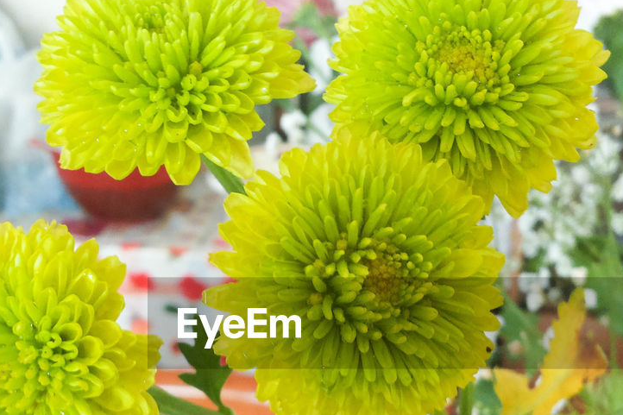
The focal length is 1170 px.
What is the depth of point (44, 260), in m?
0.521
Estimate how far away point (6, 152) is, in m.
1.416
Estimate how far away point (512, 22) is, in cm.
53.3
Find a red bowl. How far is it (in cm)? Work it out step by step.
Pixel: (120, 193)
Opposite edges: (64, 185), (172, 200)
Size in the image = sqrt((172 - 64)^2 + (200 - 185)^2) = 109 px
Physical size: about 12.8 cm
Distance from the camera = focal length * physical size / size in the image = 1170 * 12.8 / 109 = 137.4 cm
